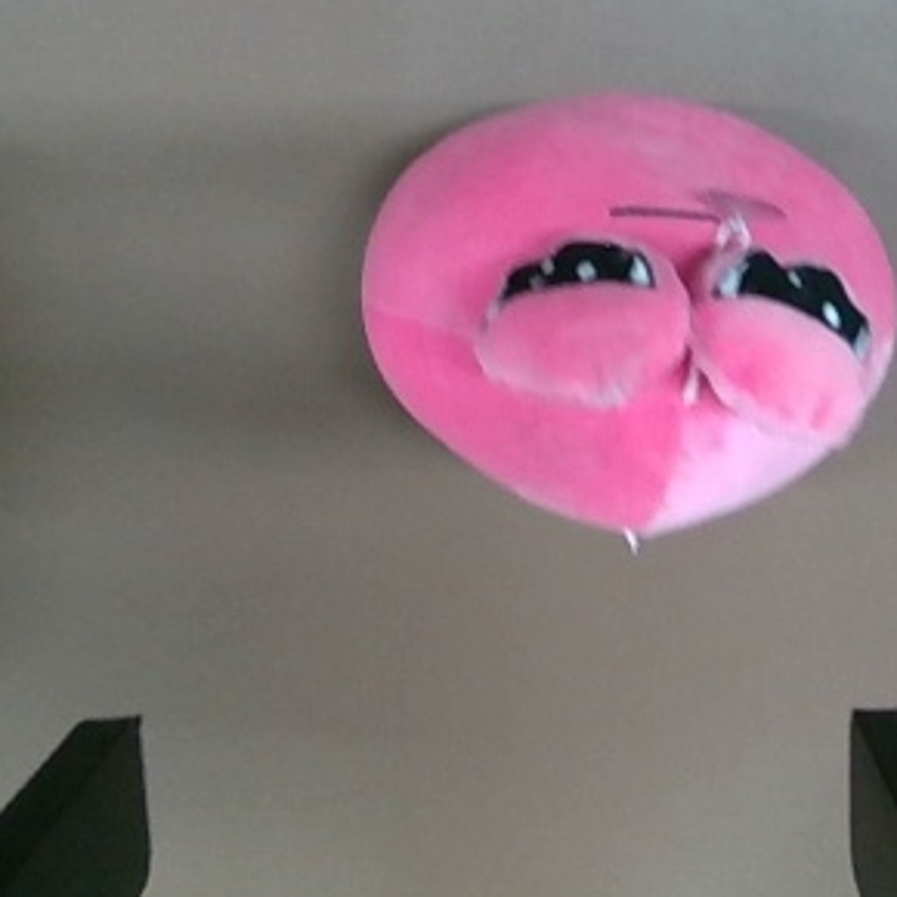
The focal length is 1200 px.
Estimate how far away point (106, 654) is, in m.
0.544
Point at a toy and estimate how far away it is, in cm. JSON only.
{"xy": [623, 307], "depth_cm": 31.5}
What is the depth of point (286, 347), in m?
0.511
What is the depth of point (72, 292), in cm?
50.7
